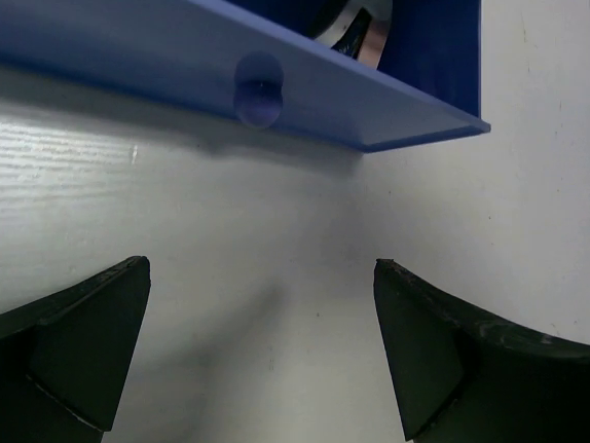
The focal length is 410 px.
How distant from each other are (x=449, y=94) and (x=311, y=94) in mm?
92

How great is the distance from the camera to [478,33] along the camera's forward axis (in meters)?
0.20

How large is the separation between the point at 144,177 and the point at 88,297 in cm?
7.5

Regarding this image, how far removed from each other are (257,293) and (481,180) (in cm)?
26.2

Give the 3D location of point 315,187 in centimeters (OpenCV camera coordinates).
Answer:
(1.1, -1.9, 23.0)

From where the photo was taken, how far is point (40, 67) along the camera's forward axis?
0.448 ft

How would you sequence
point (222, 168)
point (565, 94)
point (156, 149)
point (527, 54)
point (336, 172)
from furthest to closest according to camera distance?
1. point (565, 94)
2. point (527, 54)
3. point (336, 172)
4. point (222, 168)
5. point (156, 149)

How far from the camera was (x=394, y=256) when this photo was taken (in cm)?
27.8

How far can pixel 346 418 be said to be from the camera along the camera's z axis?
0.24 metres

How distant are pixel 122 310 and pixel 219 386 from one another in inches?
3.21

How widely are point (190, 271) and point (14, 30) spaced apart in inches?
4.23

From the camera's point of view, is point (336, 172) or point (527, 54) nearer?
point (336, 172)

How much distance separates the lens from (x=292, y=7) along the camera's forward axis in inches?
8.61

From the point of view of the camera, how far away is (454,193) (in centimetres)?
33.6

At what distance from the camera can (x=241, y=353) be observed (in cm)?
19.3

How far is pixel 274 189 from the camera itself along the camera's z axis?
0.21m

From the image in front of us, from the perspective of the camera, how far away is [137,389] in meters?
0.16

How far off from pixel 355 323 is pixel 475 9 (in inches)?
7.18

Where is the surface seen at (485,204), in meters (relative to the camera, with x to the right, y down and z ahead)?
(0.172, -0.016, 0.373)

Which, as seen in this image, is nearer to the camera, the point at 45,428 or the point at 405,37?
the point at 45,428

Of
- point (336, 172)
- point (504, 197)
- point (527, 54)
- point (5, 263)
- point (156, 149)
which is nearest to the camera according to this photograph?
point (5, 263)

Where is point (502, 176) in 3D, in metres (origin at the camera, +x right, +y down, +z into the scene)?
(0.200, -0.044, 0.399)

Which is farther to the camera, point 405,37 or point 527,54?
point 527,54
